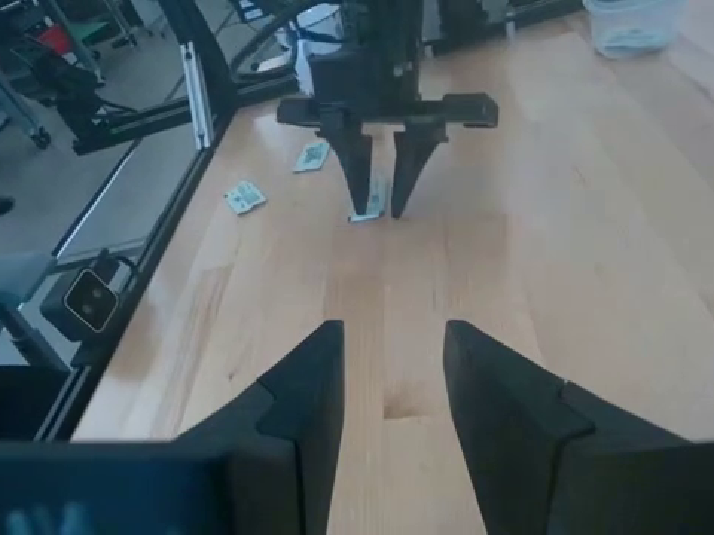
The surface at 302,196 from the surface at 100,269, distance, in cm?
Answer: Looks like 20.1 centimetres.
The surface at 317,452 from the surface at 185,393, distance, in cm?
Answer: Looks like 30.1 centimetres.
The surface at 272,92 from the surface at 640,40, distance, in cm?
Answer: Looks like 47.9 centimetres.
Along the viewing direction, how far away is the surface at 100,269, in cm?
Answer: Looks like 42.9 centimetres.
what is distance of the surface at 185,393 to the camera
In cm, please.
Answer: It's 34.0 centimetres away.
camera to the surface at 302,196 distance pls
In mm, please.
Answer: It's roughly 491 millimetres from the lens.
